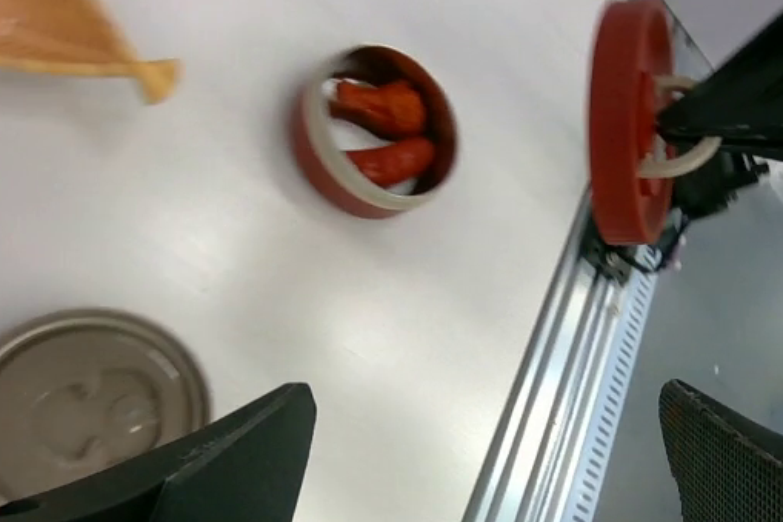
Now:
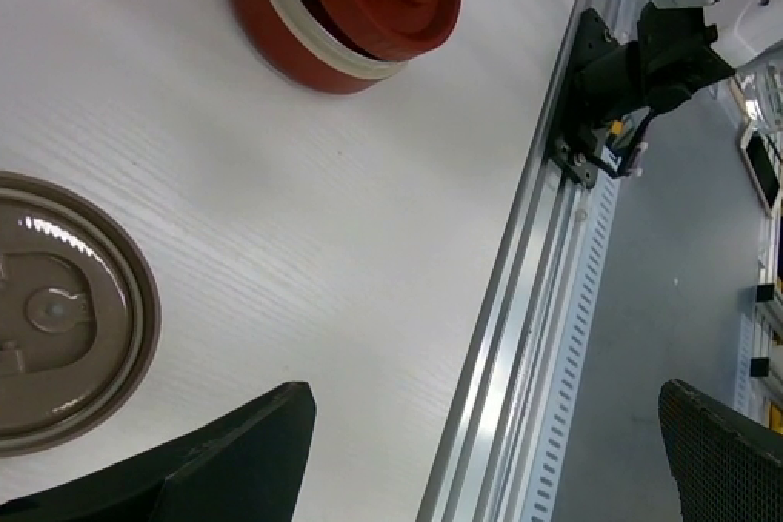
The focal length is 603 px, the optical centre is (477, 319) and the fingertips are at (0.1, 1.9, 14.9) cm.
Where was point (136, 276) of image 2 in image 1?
[196, 382]
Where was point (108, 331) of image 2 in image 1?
[170, 430]
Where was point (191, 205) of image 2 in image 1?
[246, 323]
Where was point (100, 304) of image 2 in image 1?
[166, 407]
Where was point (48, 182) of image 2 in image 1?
[133, 313]
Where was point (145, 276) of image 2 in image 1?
[203, 384]
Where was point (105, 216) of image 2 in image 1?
[174, 335]
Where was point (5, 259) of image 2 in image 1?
[96, 375]
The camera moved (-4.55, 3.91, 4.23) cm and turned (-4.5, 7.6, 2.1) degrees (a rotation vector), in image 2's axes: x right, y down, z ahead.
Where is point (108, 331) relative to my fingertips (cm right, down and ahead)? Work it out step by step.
Match in image 1: (170, 430)
Lens distortion: small
With the camera's turn undone = (170, 430) rotated by (4.5, -7.6, -2.1) degrees = (70, 402)
Shift in y = 402 - 331 = 71 px
Pixels from centre = 402 - 319 = 83 px
Depth = (focal length · move down - pixels from centre · move ahead) / shift = (603 · 3.91 - 83 · 4.23) / 71 = (2357.73 - 351.09) / 71 = 2006.64 / 71 = 28.3 cm
Right of the camera ≈ -17.5 cm
Down from the camera ≈ 0.6 cm
From the fingertips = (right, down, depth) - fingertips = (-17.5, 0.6, 28.3) - (0.1, 1.9, 14.9) = (-17.6, -1.3, 13.4) cm
If I closed now, would that point be between the fingertips? no
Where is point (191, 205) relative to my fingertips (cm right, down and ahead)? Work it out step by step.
Match in image 1: (246, 323)
Lens distortion: small
With the camera's turn undone = (246, 323) rotated by (4.5, -7.6, -2.1) degrees = (148, 285)
Shift in y = 285 - 205 = 80 px
Pixels from centre = 285 - 319 = -34 px
Depth = (focal length · move down - pixels from centre · move ahead) / shift = (603 · 3.91 - (-34) · 4.23) / 80 = (2357.73 - (-143.82)) / 80 = 2501.55 / 80 = 31.3 cm
Right of the camera = (x - centre x) · depth / focal length = (191 - 477) · 31.3 / 603 = -14.8 cm
Down from the camera = (y - centre y) · depth / focal length = (205 - 319) · 31.3 / 603 = -5.9 cm
From the fingertips = (right, down, depth) - fingertips = (-14.8, -5.9, 31.3) - (0.1, 1.9, 14.9) = (-14.9, -7.8, 16.4) cm
If I closed now, would that point be between the fingertips? no
